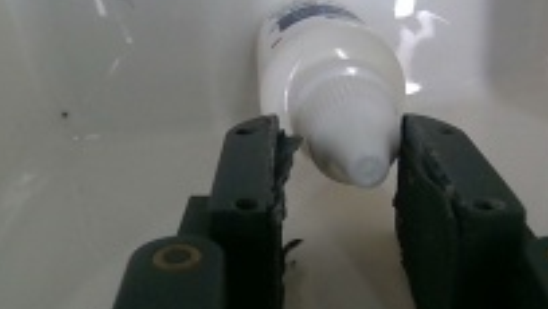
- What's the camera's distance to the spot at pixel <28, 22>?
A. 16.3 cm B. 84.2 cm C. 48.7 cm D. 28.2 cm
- A.
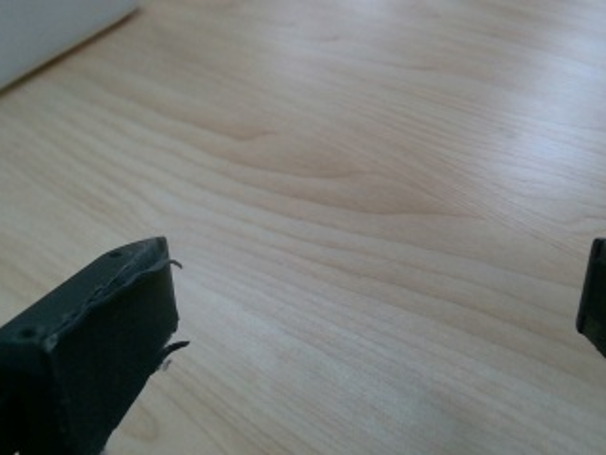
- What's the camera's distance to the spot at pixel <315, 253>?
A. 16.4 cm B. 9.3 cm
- A.
